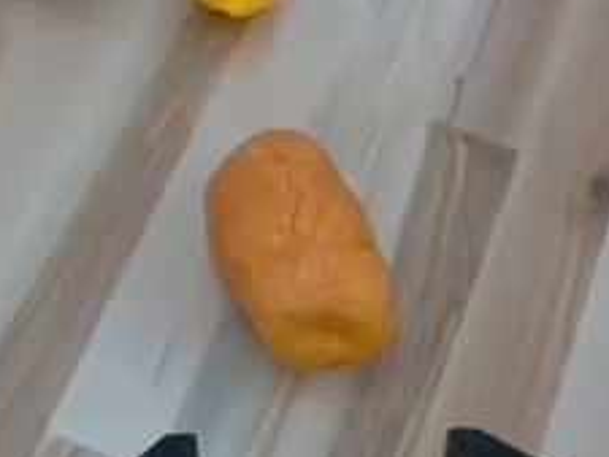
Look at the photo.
Planning a pinch grasp: is the orange toy fruit at pixel (299, 260) narrower than the 10 cm finger gap?
yep

How far is the orange toy fruit at pixel (299, 260) from me, looking through this camera (cm)? Number only.
30.2

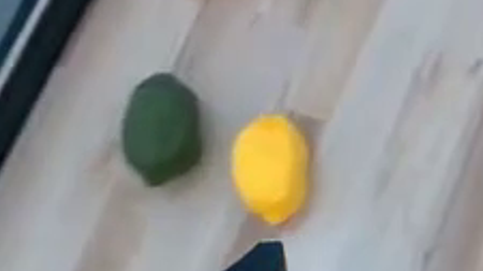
Planning a pinch grasp: is the green vegetable at pixel (162, 134) narrower than the 2.2 cm finger gap?
nope

How far is the green vegetable at pixel (162, 134) from me, looking through this camera (cm)? Number only.
46.5

